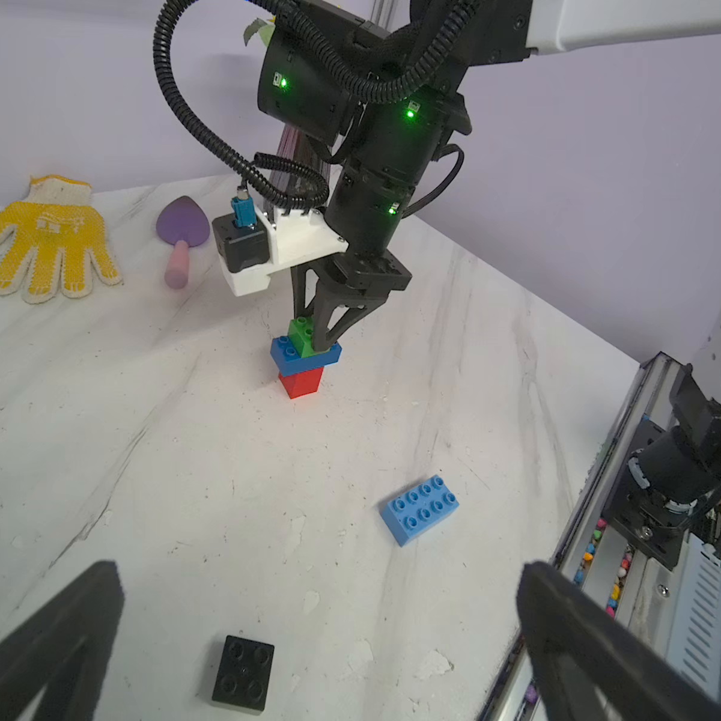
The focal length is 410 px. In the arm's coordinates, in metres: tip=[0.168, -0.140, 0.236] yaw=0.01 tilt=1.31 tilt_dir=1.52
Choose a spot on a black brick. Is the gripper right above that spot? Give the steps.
Black brick: at (243, 670)
Where the gripper would land: below the image
Gap right in the image ≈ -0.005 m
Gap up in the image ≈ 0.024 m
Image right, in the arm's axes = (cos(yaw), sin(yaw)) = (cos(0.01), sin(0.01)) = (1.000, 0.010)
Image up, in the arm's axes = (-sin(yaw), cos(yaw)) = (-0.010, 1.000)
Move = gap right · image right + gap up · image up = -0.005 · (1.000, 0.010) + 0.024 · (-0.010, 1.000) = (-0.005, 0.024) m
Target = tip + move = (0.168, -0.140) + (-0.005, 0.024) = (0.163, -0.116) m
Length of the move = √((-0.005)² + 0.024²) = 0.025 m
Lined up (within 0.02 m)? 0.025 ≥ 0.02, so no
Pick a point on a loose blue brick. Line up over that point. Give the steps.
Loose blue brick: at (420, 509)
Where the gripper would land: below the image
Gap right in the image ≈ 0.130 m
Gap up in the image ≈ 0.139 m
Image right, in the arm's axes = (cos(yaw), sin(yaw)) = (cos(0.01), sin(0.01)) = (1.000, 0.010)
Image up, in the arm's axes = (-sin(yaw), cos(yaw)) = (-0.010, 1.000)
Move = gap right · image right + gap up · image up = 0.130 · (1.000, 0.010) + 0.139 · (-0.010, 1.000) = (0.129, 0.140) m
Target = tip + move = (0.168, -0.140) + (0.129, 0.140) = (0.297, 0.000) m
Length of the move = √(0.129² + 0.140²) = 0.190 m
Lined up already (within 0.02 m)? 0.190 ≥ 0.02, so no
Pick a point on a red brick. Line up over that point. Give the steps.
Red brick: at (300, 381)
Where the gripper would land: below the image
Gap right in the image ≈ 0.018 m
Gap up in the image ≈ 0.251 m
Image right, in the arm's axes = (cos(yaw), sin(yaw)) = (cos(0.01), sin(0.01)) = (1.000, 0.010)
Image up, in the arm's axes = (-sin(yaw), cos(yaw)) = (-0.010, 1.000)
Move = gap right · image right + gap up · image up = 0.018 · (1.000, 0.010) + 0.251 · (-0.010, 1.000) = (0.015, 0.251) m
Target = tip + move = (0.168, -0.140) + (0.015, 0.251) = (0.183, 0.111) m
Length of the move = √(0.015² + 0.251²) = 0.251 m
Lined up already (within 0.02 m)? 0.251 ≥ 0.02, so no
